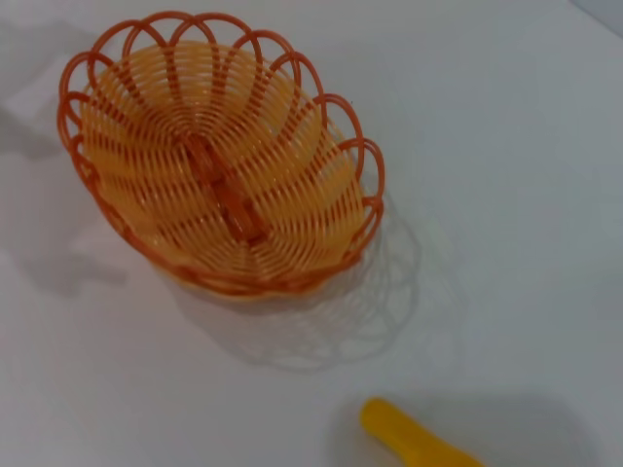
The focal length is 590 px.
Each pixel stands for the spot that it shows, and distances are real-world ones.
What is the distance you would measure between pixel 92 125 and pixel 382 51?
189 mm

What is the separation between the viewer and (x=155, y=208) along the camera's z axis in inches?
11.03

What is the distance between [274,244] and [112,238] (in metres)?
0.079

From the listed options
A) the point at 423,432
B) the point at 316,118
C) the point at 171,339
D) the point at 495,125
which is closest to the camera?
the point at 423,432

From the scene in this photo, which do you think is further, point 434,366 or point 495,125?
point 495,125

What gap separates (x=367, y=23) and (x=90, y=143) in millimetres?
210

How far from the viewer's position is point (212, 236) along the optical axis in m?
0.278

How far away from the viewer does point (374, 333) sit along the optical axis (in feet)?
0.865

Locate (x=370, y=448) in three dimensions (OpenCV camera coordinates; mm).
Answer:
(21, 84, 234)

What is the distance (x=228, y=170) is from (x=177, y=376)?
4.37 inches

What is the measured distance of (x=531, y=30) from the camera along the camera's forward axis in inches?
16.02

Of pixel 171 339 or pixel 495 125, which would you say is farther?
pixel 495 125

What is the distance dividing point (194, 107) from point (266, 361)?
153 millimetres

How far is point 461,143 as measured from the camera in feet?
1.111

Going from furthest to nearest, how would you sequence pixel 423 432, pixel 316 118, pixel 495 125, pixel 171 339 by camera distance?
pixel 495 125
pixel 316 118
pixel 171 339
pixel 423 432

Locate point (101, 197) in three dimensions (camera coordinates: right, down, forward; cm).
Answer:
(-9.0, -1.6, 24.7)

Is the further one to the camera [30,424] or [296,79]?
[296,79]

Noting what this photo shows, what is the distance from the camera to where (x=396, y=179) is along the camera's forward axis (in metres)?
0.319

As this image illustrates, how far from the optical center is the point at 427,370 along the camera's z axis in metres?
0.256

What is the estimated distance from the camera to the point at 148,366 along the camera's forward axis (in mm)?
248

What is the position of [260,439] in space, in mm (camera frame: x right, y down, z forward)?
(-22, 81, 233)

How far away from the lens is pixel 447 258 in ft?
0.955

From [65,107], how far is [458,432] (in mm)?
226
